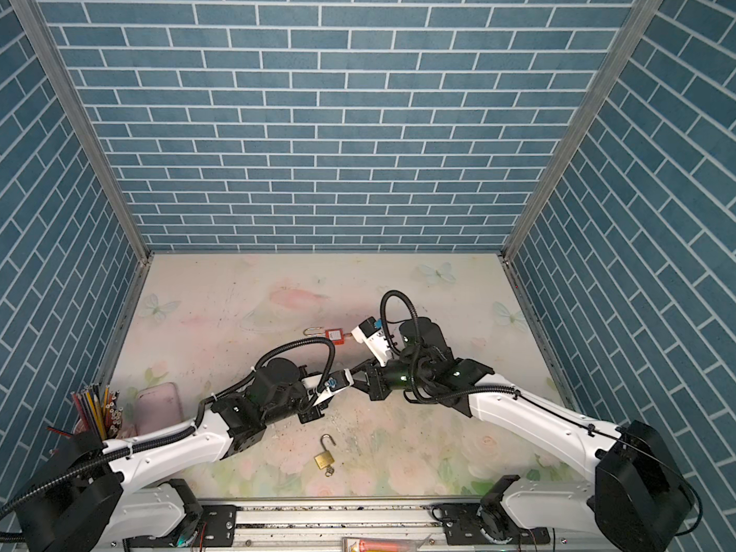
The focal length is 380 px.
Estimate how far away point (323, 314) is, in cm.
109.0
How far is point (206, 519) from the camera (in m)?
0.751
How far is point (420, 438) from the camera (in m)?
0.869
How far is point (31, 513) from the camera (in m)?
0.426
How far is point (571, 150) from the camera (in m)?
0.984
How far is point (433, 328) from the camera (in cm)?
64.2
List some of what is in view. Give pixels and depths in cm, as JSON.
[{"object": "large brass padlock", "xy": [325, 460], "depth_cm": 84.2}, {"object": "pink pencil cup", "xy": [97, 403], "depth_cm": 76.5}]
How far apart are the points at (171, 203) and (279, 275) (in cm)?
38.1
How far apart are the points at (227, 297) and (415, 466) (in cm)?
66.3
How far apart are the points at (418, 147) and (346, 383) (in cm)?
65.7
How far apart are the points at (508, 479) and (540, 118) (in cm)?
82.2
